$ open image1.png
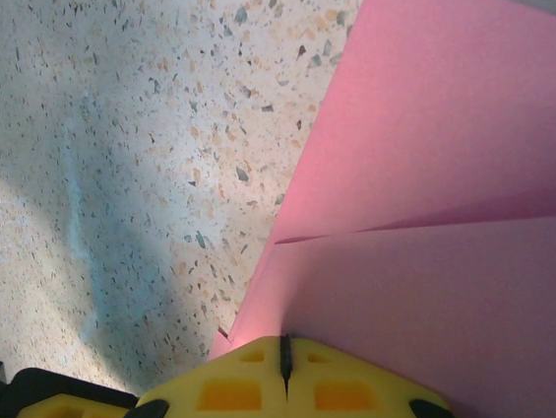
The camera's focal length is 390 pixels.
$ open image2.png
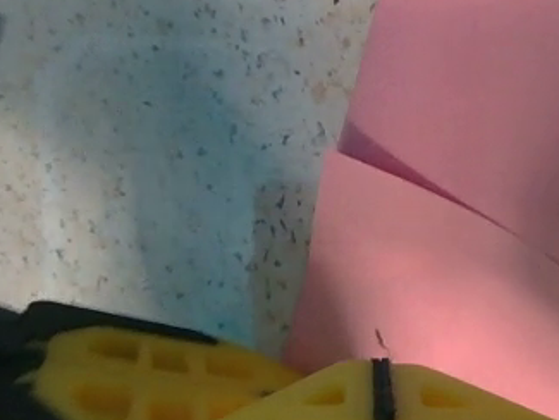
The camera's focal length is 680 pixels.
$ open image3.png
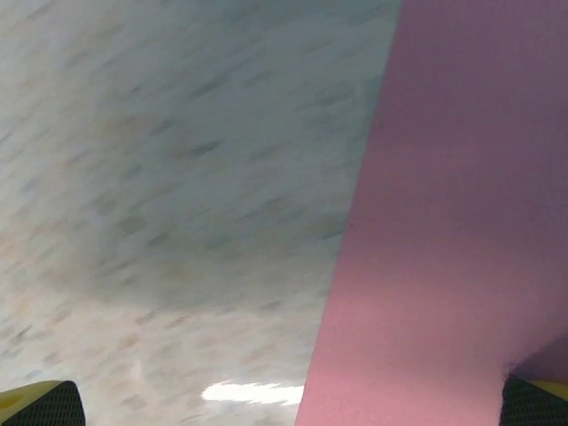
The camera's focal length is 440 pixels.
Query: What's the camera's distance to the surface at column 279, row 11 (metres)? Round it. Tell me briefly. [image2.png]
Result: 0.14 m, roughly.
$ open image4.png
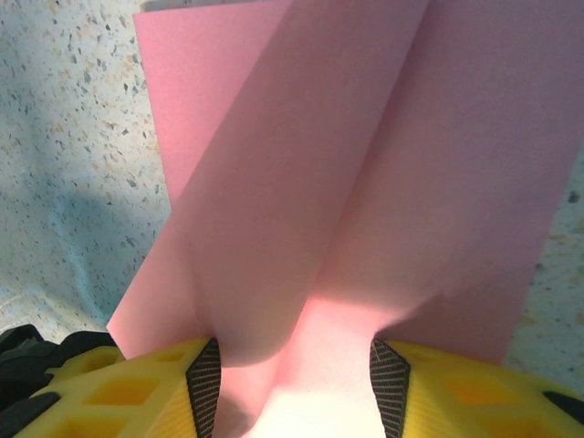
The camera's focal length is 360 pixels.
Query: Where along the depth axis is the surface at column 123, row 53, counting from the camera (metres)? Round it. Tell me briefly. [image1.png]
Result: Somewhere near 0.12 m.
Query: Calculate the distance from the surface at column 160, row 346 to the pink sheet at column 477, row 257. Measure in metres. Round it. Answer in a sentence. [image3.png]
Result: It's about 0.08 m.
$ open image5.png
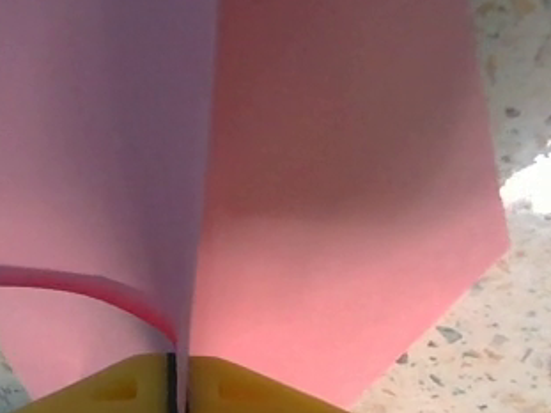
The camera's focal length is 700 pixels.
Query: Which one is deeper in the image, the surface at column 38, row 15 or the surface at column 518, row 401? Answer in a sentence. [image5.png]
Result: The surface at column 518, row 401 is the farther one.
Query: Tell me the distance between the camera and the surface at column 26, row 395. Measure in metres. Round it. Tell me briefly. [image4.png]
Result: 0.12 m.
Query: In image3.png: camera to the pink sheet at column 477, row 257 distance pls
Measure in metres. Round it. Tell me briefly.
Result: Estimated at 0.09 m.
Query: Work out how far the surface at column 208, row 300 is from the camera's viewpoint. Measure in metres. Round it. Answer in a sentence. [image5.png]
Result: It's roughly 0.12 m from the lens.
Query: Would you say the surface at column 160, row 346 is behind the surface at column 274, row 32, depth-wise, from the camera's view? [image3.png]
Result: yes
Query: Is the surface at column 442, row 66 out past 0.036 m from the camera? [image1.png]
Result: yes
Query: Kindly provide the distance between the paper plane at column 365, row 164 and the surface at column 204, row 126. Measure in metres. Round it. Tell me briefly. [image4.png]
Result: roughly 0.04 m
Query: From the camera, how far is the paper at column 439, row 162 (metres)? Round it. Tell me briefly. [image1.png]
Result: Close to 0.06 m.
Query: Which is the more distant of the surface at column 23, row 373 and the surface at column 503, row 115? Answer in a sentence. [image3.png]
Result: It would be the surface at column 23, row 373.
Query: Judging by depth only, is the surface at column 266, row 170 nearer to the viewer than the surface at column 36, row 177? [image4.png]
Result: yes
